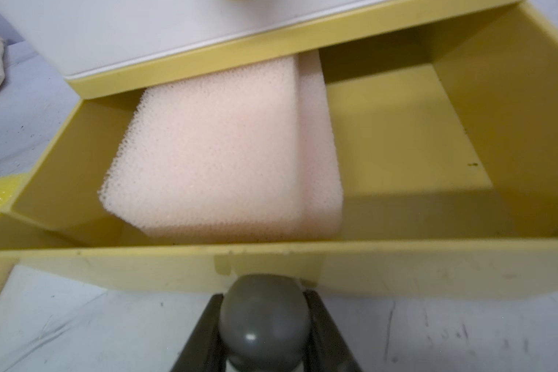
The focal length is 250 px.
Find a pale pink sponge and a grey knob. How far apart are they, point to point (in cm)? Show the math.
Pale pink sponge: at (218, 148), depth: about 8.6 cm
Grey knob: at (262, 328), depth: about 6.6 cm
Difference in the image plane: about 4.9 cm
Depth difference = 8.6 - 6.6 = 2.0 cm
Straight-line distance = sqrt(difference in the image plane^2 + depth difference^2) = sqrt(4.9^2 + 2.0^2) = 5.3 cm
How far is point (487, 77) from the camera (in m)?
0.106
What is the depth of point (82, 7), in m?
0.081
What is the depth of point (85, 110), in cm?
12.4
